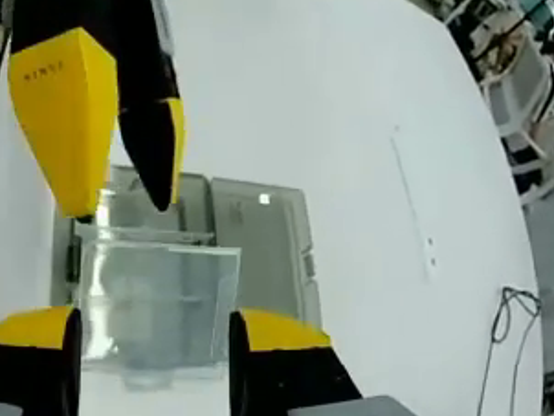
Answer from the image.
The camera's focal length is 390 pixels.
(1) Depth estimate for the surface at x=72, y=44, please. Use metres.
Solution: 0.075m
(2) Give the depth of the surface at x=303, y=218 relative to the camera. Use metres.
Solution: 0.405m
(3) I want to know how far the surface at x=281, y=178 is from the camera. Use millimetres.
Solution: 446mm
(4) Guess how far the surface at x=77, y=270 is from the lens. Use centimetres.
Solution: 24.9cm
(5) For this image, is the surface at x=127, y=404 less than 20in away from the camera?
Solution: yes
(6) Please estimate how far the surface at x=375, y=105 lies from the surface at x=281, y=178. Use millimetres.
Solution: 280mm
